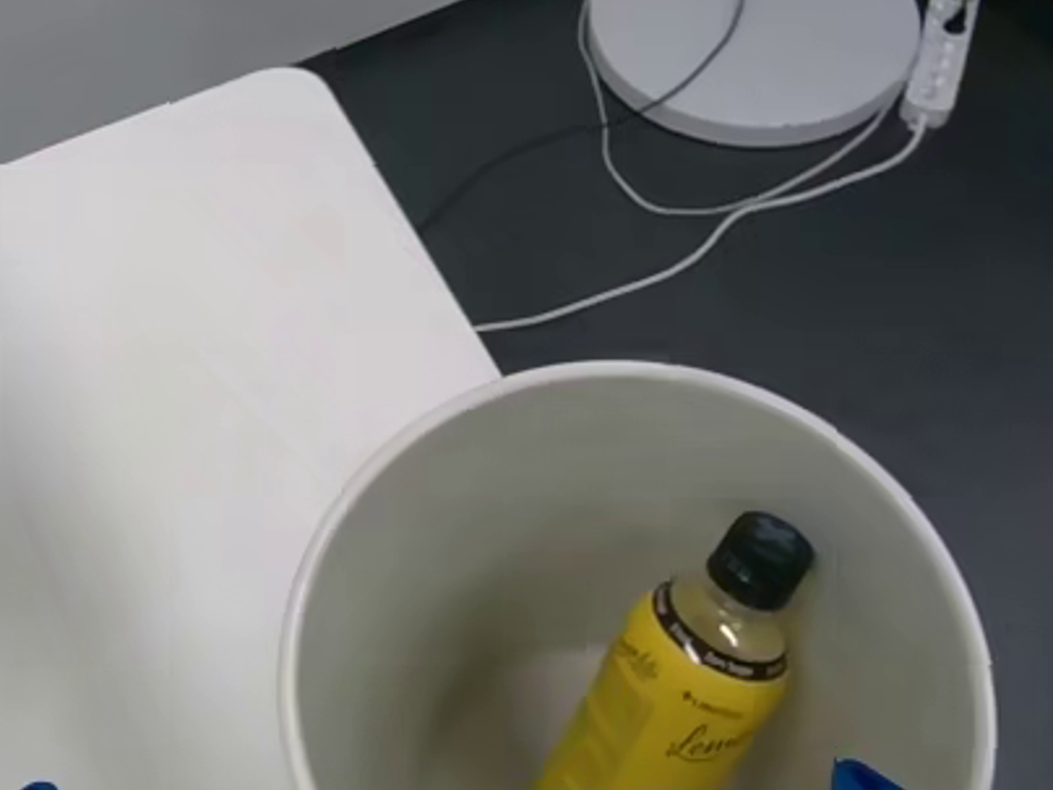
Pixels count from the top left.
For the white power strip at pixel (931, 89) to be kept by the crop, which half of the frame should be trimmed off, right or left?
left
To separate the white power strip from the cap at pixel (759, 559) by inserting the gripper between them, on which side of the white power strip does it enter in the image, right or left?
left
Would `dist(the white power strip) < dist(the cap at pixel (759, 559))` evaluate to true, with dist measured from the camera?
no
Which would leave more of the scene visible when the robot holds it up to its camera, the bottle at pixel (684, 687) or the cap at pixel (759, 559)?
the cap
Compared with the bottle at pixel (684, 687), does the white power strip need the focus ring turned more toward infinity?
yes
